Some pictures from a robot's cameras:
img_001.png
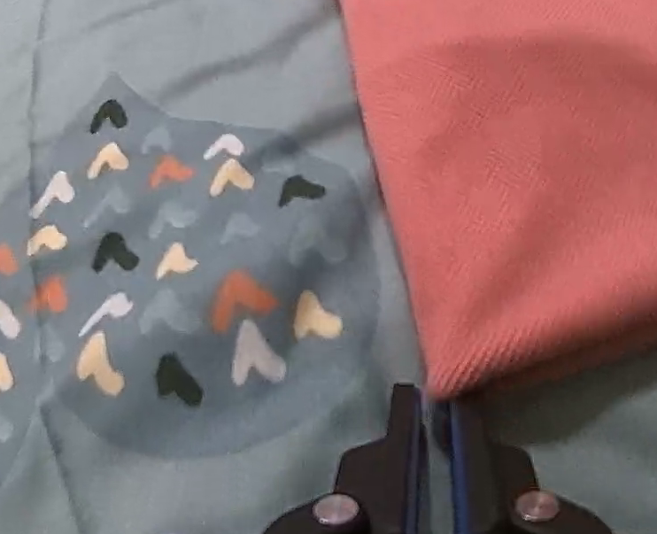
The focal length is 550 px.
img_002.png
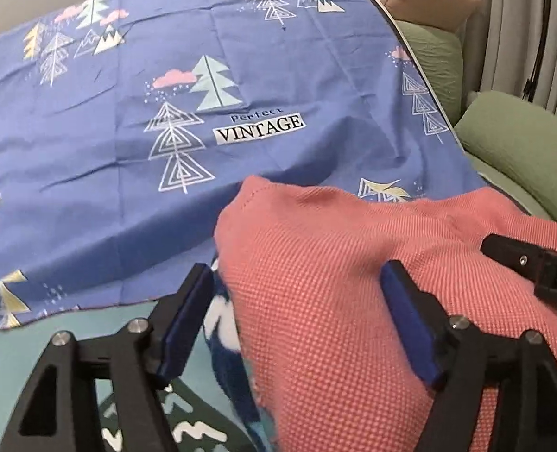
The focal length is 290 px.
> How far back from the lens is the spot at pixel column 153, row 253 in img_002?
13.1 inches
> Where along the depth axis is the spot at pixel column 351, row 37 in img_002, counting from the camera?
23.9 inches
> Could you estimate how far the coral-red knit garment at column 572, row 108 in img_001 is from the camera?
5.2 inches
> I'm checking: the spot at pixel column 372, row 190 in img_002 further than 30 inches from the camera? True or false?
false
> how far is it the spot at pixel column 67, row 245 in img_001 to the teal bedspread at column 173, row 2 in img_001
5.0 inches
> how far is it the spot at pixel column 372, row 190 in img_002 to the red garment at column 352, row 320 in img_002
16.1 inches
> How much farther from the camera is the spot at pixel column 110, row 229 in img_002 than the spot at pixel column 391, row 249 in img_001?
6.9 inches
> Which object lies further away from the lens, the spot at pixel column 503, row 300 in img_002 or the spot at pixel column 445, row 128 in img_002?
the spot at pixel column 445, row 128 in img_002
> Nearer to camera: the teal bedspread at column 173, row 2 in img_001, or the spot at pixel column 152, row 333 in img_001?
the spot at pixel column 152, row 333 in img_001
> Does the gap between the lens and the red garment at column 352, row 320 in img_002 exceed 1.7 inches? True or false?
true
